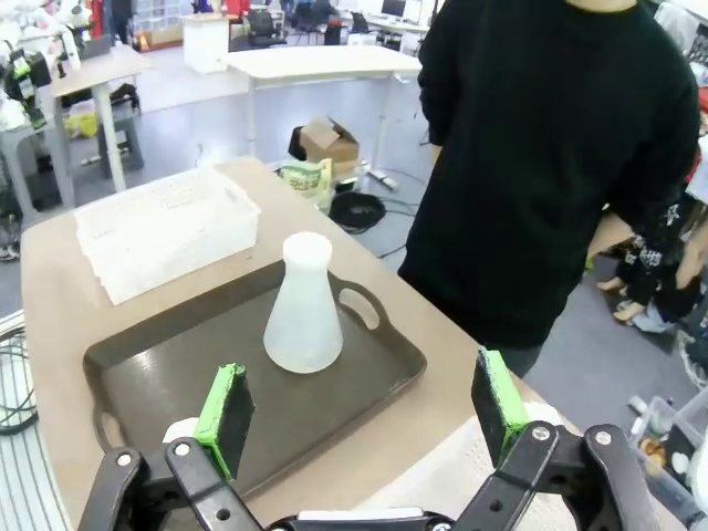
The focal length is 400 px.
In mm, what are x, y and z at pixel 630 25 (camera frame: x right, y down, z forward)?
(316, -287, 314)

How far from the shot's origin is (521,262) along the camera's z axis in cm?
55.5

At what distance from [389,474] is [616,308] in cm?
224.0

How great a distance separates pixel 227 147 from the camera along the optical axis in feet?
9.945

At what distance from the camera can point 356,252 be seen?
0.709 metres

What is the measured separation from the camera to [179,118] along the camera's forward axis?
3466 millimetres

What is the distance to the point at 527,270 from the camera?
1.832ft

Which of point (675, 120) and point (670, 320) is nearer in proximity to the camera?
point (675, 120)

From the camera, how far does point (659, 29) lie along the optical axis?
0.996ft

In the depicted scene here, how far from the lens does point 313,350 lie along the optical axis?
477 millimetres

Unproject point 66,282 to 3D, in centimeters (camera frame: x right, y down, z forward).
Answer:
(-49.8, 1.3, 56.6)

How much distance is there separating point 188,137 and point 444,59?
10.397 ft

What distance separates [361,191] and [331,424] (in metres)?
2.319

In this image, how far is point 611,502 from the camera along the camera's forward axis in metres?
0.063

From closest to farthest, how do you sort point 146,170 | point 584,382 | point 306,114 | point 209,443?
1. point 209,443
2. point 584,382
3. point 146,170
4. point 306,114

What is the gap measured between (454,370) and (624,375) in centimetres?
177.4

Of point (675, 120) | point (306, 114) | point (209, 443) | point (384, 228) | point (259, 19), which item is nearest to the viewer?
point (209, 443)

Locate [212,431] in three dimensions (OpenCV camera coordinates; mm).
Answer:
(-39, 43, 98)

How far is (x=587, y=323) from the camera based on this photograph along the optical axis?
77.63 inches

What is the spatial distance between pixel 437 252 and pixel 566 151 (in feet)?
0.947

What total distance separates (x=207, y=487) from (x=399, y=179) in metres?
2.907

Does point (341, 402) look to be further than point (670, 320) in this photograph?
No
